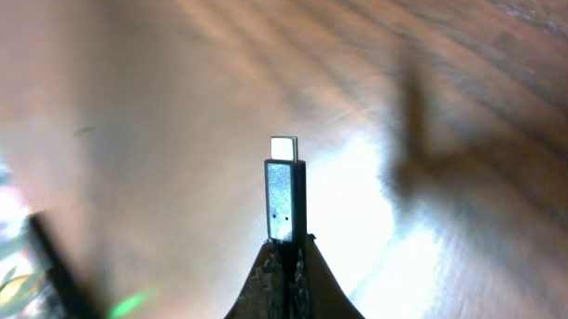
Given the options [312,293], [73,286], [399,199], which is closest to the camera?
[312,293]

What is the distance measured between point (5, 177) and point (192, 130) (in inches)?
20.51

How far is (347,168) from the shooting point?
0.376 ft

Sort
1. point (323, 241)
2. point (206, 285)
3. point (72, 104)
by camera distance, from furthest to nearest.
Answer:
point (72, 104) > point (206, 285) > point (323, 241)

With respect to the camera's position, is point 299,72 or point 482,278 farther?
point 299,72

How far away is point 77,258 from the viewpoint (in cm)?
34.1

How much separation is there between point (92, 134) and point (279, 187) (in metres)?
0.227

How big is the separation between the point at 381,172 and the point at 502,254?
0.138ft

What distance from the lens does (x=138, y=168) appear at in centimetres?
21.0

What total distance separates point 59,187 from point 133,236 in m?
0.159

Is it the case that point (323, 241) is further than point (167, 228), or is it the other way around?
point (167, 228)

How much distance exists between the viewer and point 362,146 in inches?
4.30

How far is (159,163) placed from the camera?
192 millimetres

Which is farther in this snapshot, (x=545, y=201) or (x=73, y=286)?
(x=73, y=286)

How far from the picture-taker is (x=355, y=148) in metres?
0.111

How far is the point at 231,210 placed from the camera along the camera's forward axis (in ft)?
0.523

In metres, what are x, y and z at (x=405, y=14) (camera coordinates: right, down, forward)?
(0.037, -0.044, 0.092)

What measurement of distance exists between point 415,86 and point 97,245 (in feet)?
1.042

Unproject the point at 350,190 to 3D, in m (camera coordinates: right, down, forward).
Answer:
(0.025, 0.012, 0.116)

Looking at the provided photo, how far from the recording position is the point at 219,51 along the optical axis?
14.1 centimetres

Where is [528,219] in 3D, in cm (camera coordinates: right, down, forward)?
(6.8, 1.7, 8.5)

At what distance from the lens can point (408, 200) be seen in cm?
10.4

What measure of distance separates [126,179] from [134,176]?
1.4 cm
